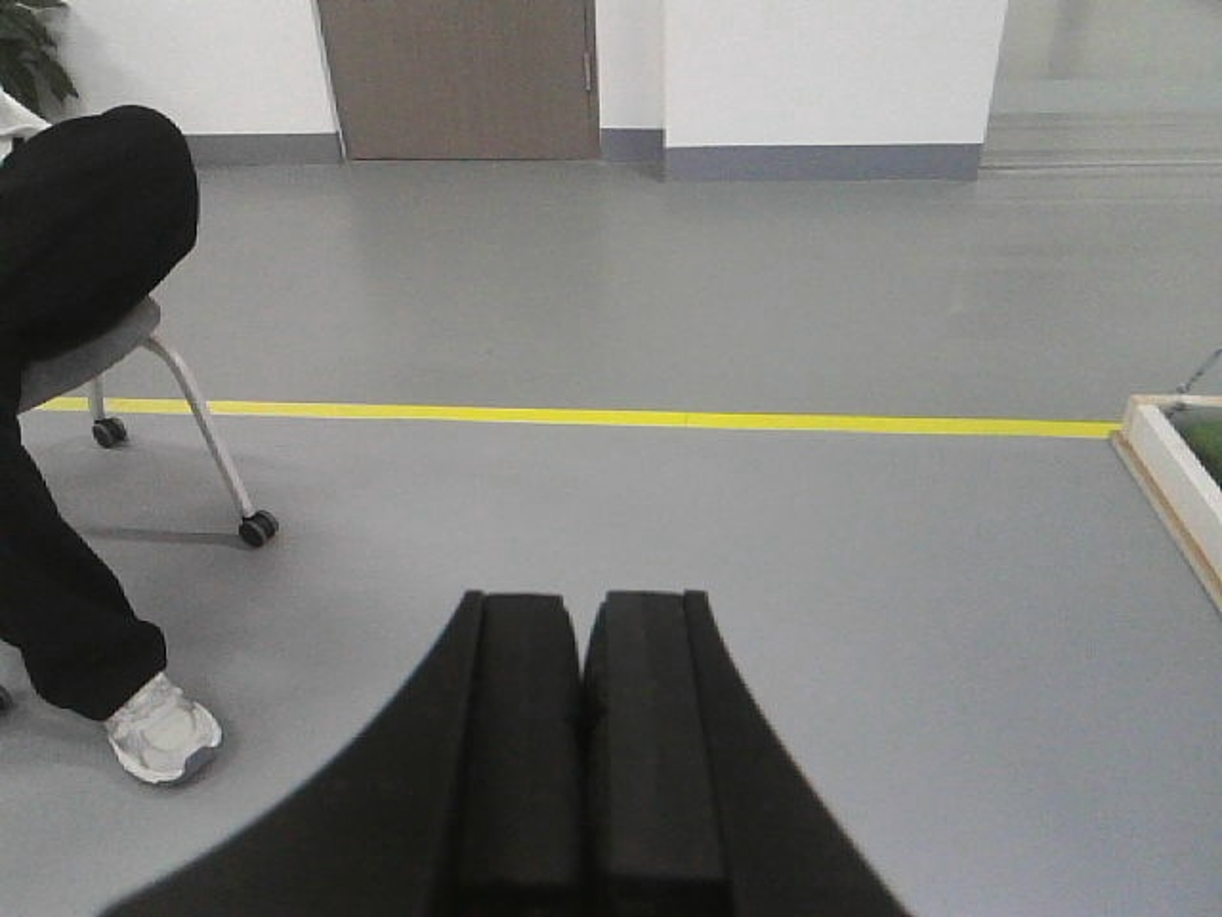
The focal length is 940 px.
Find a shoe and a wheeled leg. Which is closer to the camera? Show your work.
Shoe: at (163, 734), depth ≈ 116.7 cm
Wheeled leg: at (260, 526), depth ≈ 155.9 cm
Compare the depths: 116.7 < 155.9
Closer to the camera: shoe
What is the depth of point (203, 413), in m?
1.488
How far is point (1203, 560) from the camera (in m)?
1.390
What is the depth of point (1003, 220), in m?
2.620
